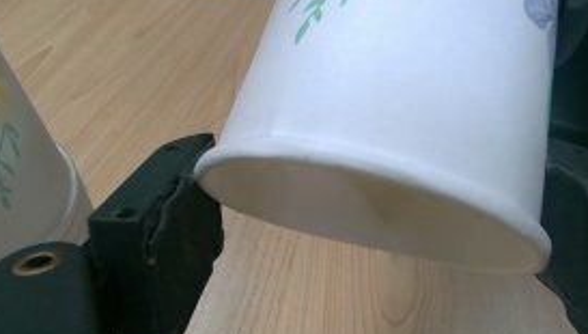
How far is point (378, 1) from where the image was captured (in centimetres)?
6.8

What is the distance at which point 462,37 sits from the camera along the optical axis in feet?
0.218

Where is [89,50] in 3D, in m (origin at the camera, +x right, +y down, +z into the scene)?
(-0.160, -0.092, 0.387)

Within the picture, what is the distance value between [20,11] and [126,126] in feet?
0.627

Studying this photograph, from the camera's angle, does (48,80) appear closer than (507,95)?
No

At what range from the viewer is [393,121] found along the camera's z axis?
0.062 metres

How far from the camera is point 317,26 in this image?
70 millimetres

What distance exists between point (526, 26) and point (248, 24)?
392 millimetres

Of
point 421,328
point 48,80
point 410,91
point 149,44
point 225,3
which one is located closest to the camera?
point 410,91

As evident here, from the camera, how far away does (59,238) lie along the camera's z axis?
139 mm

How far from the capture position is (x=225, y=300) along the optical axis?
0.233m

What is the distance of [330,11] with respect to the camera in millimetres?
70

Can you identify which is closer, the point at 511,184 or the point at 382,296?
the point at 511,184

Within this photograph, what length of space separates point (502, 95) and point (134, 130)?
288mm

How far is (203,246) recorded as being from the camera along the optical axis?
0.091 m

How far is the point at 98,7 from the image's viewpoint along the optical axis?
441mm

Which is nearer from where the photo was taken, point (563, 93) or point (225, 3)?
point (563, 93)

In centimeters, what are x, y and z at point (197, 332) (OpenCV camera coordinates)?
(-4.4, 7.7, 22.1)

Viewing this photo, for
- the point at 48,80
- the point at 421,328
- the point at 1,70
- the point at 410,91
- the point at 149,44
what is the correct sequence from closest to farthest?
the point at 410,91
the point at 1,70
the point at 421,328
the point at 48,80
the point at 149,44

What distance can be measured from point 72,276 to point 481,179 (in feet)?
0.194

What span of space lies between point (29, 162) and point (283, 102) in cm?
8.9

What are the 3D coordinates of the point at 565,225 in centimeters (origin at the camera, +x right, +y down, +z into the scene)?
(4.9, 1.0, 8.0)

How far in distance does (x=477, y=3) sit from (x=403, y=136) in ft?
0.082
